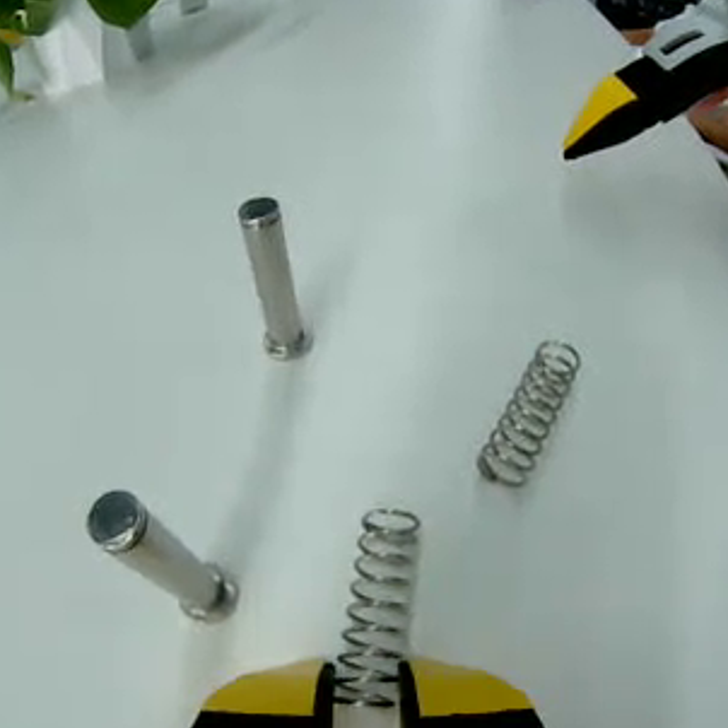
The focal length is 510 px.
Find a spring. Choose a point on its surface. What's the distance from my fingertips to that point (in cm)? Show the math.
Where the fingertips would meet: pixel (367, 681), depth ≈ 11.6 cm
Spring: pixel (379, 599), depth ≈ 13.3 cm
Forward = object depth − fingertip depth = 13.3 − 11.6 = 1.7 cm
Right of the fingertips ≈ 0.4 cm
Down from the fingertips ≈ -1.6 cm
Straight-line distance = √(forward² + right² + down²) = √(1.7² + 0.4² + (-1.6)²) = 2.4 cm
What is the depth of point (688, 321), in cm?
17.9
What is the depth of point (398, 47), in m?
0.36
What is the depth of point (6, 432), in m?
0.17
